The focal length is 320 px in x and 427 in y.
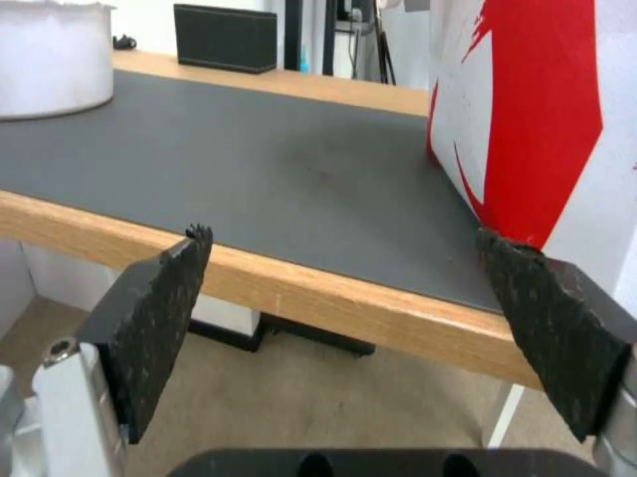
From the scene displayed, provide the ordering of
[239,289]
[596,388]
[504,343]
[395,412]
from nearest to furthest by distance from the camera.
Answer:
[596,388] < [504,343] < [239,289] < [395,412]

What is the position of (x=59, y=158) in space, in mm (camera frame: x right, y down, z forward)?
(-263, -60, 323)

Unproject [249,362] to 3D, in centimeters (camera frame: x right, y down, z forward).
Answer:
(-24.9, 33.2, 115.0)

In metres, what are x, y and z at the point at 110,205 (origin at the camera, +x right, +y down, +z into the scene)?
(-0.174, -0.021, 0.266)

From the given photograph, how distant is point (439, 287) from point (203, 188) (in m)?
0.212

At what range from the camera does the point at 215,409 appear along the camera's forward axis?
100.9cm

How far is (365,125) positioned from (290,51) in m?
0.568

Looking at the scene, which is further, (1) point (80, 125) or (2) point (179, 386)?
(2) point (179, 386)

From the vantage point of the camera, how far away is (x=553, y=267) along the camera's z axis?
92 mm

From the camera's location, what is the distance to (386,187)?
1.048 feet

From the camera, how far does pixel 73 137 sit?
0.365 meters

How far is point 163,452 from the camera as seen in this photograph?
904mm

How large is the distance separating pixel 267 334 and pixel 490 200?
1128mm

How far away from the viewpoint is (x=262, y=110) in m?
0.495

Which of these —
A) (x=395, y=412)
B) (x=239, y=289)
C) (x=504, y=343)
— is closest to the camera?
(x=504, y=343)

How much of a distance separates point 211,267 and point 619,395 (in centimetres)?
21.4

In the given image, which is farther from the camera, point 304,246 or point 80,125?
point 80,125

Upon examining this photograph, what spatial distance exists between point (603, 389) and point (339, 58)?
1948 millimetres

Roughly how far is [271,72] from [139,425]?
76.5 cm

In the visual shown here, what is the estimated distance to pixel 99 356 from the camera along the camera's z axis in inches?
2.80

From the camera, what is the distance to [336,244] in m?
0.243

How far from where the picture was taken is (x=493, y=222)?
0.201 metres

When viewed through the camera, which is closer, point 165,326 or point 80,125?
point 165,326
